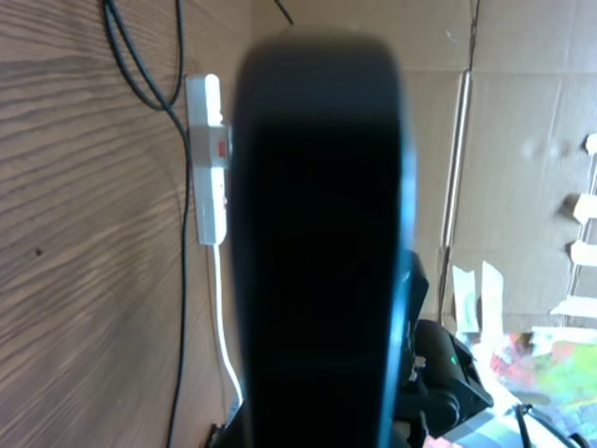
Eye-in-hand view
**Could you tell me how far apart the spot at column 139, row 146 and the spot at column 6, row 253 really are? Reply in plain English.**
Straight-line distance, the spot at column 139, row 146 to the spot at column 6, row 253: 0.163 metres.

**Find the depth of the spot at column 6, row 253. Reply in plain English.**
Seen from the camera, the spot at column 6, row 253 lies at a depth of 0.214 metres.

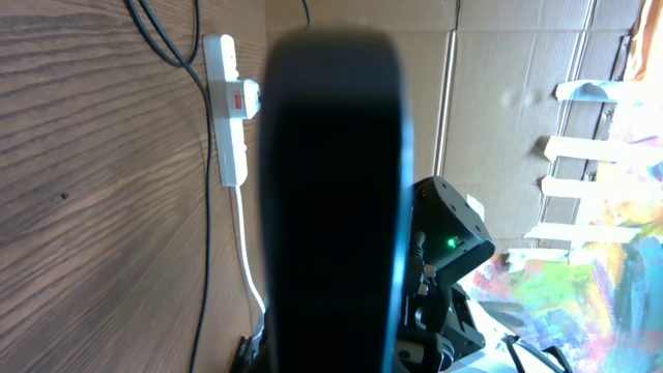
**Could you tell me how far apart the spot at column 67, row 151 and the spot at column 223, row 19 really are? Reply in plain English.**
Straight-line distance, the spot at column 67, row 151 to the spot at column 223, row 19: 0.358 metres.

**Find the depth of the spot at column 118, row 269. Reply in plain English.**
Seen from the camera, the spot at column 118, row 269 lies at a depth of 0.261 metres.

